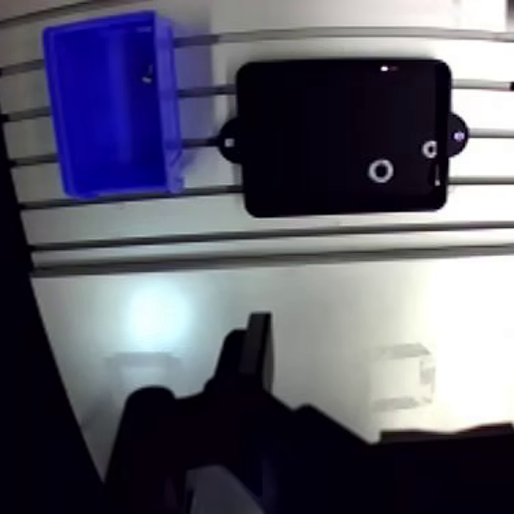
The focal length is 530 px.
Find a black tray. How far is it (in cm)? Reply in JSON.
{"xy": [306, 122], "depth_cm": 48.1}
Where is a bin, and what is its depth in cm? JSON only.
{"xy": [108, 178], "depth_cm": 46.6}
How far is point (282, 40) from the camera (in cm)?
45.6
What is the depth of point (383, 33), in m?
0.46
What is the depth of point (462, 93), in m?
0.48
